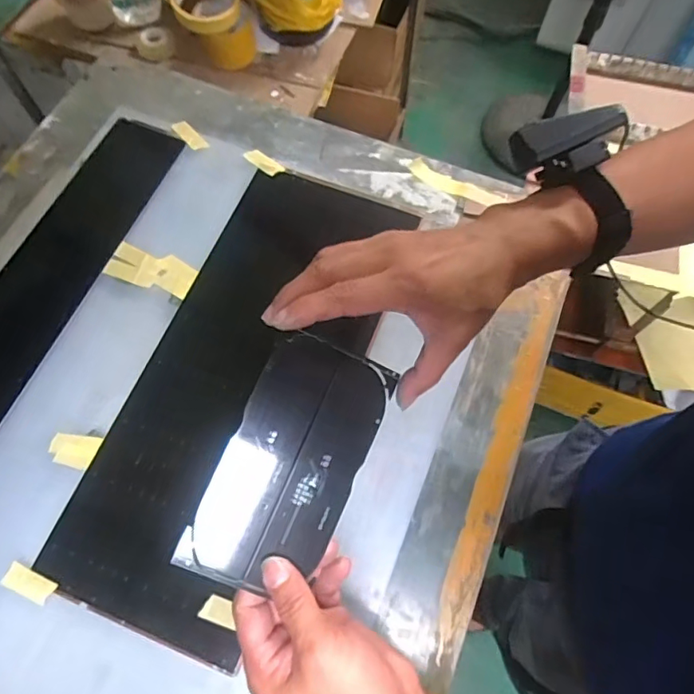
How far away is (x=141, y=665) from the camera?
0.441 metres

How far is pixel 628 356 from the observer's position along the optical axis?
89.7 cm

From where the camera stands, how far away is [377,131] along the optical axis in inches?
54.72

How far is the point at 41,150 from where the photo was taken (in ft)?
2.110

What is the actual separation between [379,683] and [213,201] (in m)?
0.539

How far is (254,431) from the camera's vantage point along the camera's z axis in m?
0.333

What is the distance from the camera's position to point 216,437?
20.20 inches

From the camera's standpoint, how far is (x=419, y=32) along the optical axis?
2085 mm

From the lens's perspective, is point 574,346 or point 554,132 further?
point 574,346

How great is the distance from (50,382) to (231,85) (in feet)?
1.532

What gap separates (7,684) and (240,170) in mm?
578

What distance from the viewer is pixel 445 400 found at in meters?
0.535

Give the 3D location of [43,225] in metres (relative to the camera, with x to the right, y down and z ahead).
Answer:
(-0.396, -0.159, 0.667)

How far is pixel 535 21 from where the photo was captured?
2.116 metres

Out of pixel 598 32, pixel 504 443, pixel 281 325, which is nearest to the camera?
pixel 281 325

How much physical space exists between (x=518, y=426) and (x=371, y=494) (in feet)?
0.553

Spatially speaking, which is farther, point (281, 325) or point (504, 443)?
point (504, 443)

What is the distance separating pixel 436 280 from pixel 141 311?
0.388 meters

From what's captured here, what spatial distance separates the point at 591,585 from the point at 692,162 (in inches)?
12.34

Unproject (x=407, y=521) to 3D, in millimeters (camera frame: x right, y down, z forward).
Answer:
(58, 169, 495)

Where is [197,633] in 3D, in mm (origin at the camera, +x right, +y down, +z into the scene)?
(-132, 253, 451)

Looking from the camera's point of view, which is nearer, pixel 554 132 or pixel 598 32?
pixel 554 132

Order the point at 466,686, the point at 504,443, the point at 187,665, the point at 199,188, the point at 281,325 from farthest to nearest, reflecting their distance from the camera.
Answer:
1. the point at 466,686
2. the point at 199,188
3. the point at 504,443
4. the point at 187,665
5. the point at 281,325
